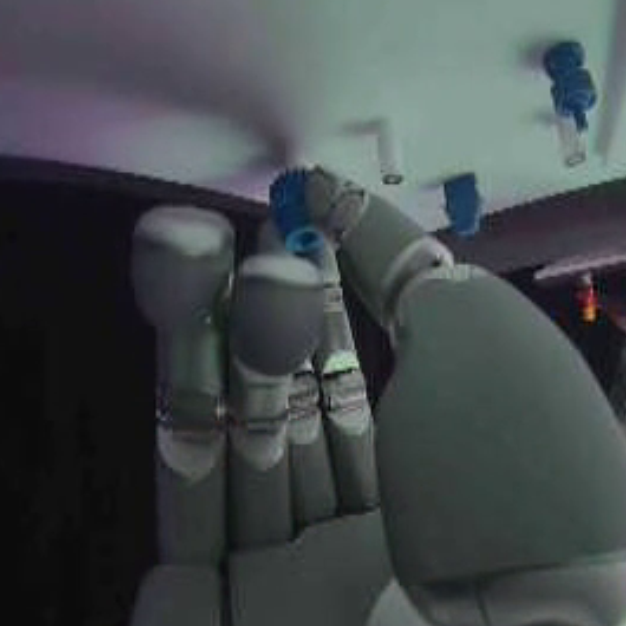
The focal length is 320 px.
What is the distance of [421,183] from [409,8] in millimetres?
107

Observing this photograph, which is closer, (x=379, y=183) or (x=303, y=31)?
(x=303, y=31)

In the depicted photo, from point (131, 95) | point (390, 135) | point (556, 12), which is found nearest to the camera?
point (556, 12)

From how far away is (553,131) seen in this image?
4.14 inches

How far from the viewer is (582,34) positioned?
5.5 centimetres

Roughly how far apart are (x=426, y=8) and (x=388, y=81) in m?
0.027

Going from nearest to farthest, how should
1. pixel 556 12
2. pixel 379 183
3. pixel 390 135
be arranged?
pixel 556 12
pixel 390 135
pixel 379 183

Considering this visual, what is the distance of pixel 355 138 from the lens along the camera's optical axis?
11.8 cm

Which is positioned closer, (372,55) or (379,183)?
(372,55)

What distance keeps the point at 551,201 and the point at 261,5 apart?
232 millimetres

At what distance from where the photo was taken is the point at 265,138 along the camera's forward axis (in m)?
0.112

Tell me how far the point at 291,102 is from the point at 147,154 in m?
0.055

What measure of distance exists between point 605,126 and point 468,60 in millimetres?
77

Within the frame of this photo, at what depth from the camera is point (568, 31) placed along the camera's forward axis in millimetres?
56

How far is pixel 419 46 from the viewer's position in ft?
0.239

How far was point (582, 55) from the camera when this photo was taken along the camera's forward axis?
60mm

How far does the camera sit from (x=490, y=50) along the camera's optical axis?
0.071 m

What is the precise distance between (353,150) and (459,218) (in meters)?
0.070

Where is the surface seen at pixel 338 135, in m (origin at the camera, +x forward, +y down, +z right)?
(0.116, -0.054, 0.008)

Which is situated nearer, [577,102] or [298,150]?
[577,102]

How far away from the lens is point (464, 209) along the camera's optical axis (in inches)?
6.05

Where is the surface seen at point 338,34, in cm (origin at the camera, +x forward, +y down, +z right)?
(7.0, -5.7, 0.4)

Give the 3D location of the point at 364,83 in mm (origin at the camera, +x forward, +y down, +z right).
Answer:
(88, -57, 14)
